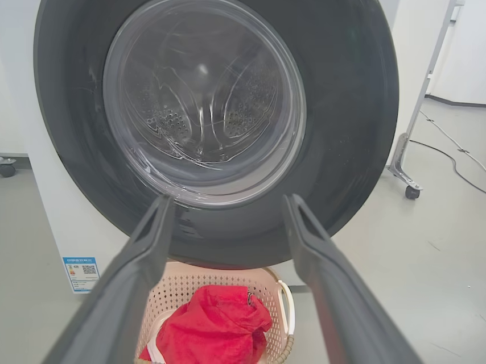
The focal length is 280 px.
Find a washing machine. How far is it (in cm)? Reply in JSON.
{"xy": [201, 66], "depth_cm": 37.3}
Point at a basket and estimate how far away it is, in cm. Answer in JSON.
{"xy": [186, 277], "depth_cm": 48.1}
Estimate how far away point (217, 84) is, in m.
0.387
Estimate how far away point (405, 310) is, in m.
0.636
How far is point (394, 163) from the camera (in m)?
1.087
